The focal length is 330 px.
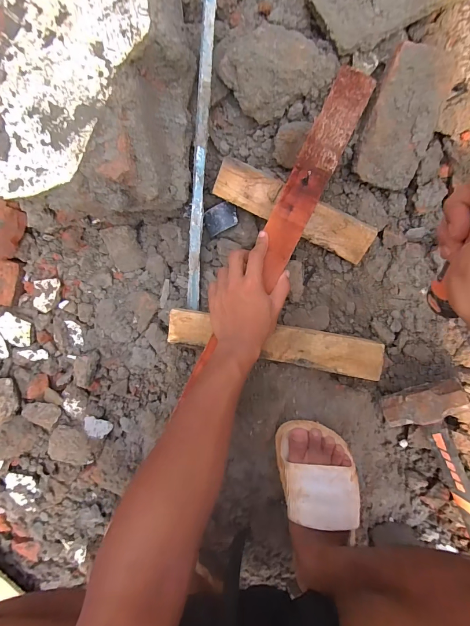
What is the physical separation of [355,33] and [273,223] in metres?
0.259

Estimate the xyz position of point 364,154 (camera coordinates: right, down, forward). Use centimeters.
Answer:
(18.0, -22.0, 45.3)

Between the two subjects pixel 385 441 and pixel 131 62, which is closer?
pixel 131 62

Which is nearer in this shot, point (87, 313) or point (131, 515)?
point (131, 515)

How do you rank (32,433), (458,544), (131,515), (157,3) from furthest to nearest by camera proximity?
1. (32,433)
2. (458,544)
3. (157,3)
4. (131,515)

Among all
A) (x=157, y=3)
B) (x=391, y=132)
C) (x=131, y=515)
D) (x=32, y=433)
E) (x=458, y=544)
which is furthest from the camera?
(x=32, y=433)

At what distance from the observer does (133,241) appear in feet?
1.803

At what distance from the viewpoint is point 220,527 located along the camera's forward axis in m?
0.589

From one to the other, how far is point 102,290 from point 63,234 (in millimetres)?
112

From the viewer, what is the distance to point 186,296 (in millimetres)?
561

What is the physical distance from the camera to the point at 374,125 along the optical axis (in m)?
0.438

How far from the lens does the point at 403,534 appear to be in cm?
52.5

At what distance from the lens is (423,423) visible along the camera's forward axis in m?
0.466

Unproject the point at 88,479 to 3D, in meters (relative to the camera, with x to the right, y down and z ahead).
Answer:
(-0.285, 0.325, 0.635)

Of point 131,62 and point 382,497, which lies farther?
point 382,497

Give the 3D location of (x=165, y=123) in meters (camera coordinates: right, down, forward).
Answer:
(-0.102, -0.277, 0.476)

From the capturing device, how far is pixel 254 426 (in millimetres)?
546

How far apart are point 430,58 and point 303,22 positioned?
0.195 metres

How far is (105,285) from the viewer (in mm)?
571

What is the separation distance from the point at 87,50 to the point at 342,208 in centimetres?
40.1

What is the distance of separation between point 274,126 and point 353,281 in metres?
0.269

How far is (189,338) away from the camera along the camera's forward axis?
0.507m

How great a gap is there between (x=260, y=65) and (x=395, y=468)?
636 millimetres
